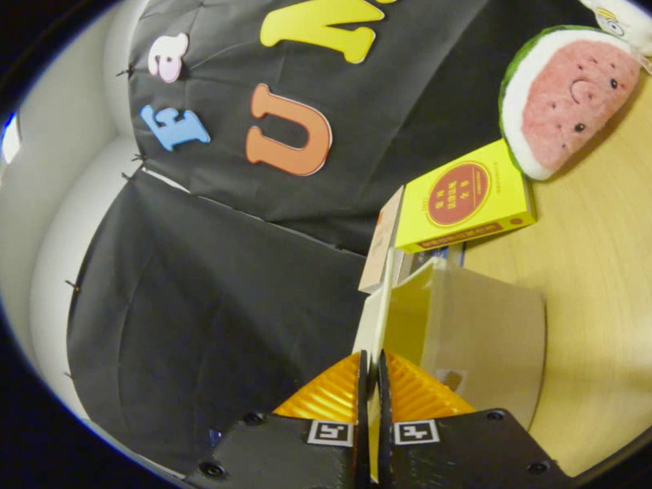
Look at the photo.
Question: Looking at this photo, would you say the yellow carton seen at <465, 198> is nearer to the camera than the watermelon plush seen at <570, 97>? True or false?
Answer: False.

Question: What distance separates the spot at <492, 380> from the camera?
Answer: 149 millimetres.

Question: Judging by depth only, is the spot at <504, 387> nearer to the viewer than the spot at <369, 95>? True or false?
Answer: True.

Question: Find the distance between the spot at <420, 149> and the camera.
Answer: 622 millimetres.

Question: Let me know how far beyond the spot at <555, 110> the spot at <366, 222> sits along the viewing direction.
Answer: 790 millimetres.

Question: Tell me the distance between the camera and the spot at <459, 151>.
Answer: 578 millimetres.

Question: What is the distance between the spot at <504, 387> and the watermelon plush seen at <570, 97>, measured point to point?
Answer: 361 millimetres.

